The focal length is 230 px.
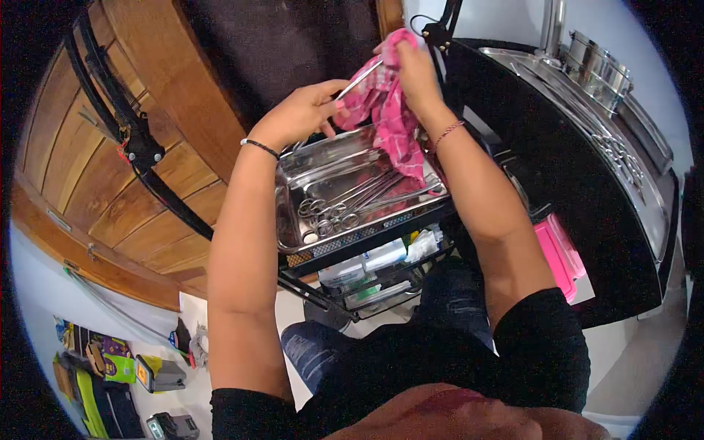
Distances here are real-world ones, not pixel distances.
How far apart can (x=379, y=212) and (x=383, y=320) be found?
2.547 ft

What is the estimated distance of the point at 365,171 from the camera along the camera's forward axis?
474mm

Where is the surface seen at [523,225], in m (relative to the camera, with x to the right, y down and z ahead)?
(0.215, 0.003, 0.229)

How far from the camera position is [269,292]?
0.244 metres

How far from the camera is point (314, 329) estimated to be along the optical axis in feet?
1.865

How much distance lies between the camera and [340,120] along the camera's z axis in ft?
1.143

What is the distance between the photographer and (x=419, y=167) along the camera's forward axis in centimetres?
39.4

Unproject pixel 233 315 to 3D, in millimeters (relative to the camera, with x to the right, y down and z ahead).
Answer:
(-135, 103, 208)

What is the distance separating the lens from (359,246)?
0.321 m

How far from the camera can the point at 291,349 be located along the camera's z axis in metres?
0.541

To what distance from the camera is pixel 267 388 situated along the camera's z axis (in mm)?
193

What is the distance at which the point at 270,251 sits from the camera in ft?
0.822

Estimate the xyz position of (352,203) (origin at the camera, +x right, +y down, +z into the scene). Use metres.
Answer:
(-0.004, -0.032, 0.376)
